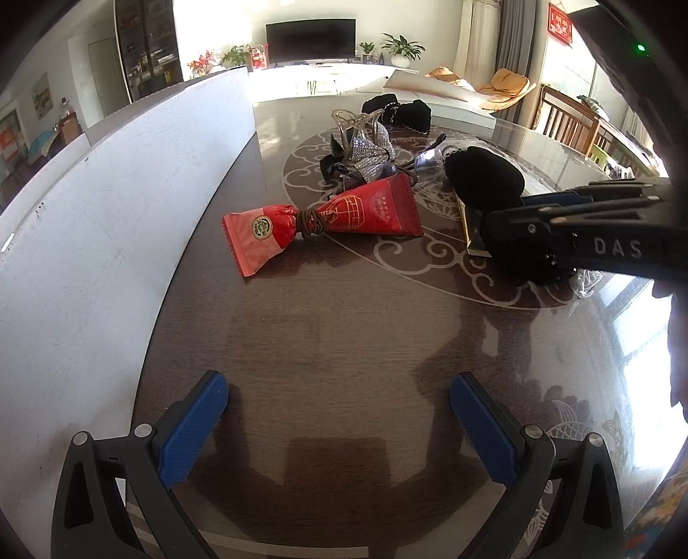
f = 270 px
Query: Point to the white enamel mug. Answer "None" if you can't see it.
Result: None
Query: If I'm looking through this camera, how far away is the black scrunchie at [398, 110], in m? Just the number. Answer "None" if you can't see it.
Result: 0.283
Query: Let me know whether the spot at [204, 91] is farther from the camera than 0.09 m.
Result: yes
